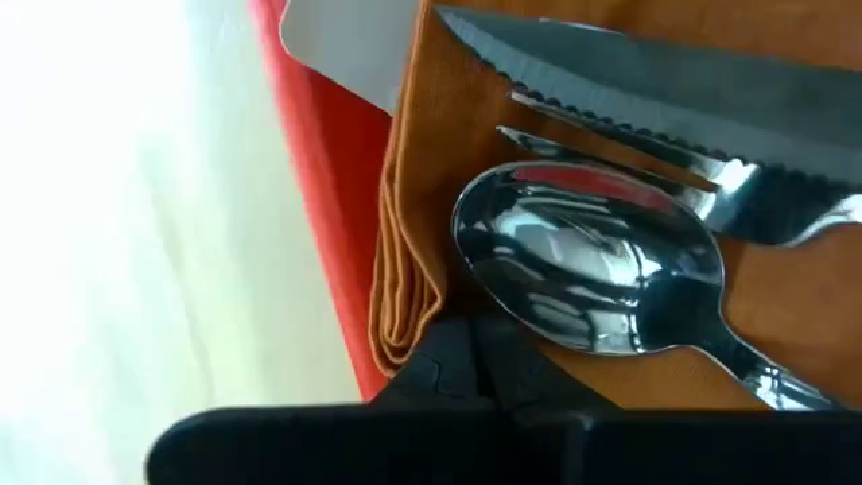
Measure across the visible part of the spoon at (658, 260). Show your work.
True span ≈ 3.6 cm
Edges: (631, 355), (676, 202)
Span in the image = sqrt((676 - 631)^2 + (355 - 202)^2) = 159 px
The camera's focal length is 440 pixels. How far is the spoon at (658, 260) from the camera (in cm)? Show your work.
Distance from the camera = focal length * true span / span in the image = 440 * 3.6 / 159 = 10.0 cm
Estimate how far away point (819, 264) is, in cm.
8.5
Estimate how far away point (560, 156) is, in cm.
9.6
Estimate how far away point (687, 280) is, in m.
0.094
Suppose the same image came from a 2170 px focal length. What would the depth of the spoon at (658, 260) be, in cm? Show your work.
Distance from the camera = focal length * true span / span in the image = 2170 * 3.6 / 159 = 49.1 cm
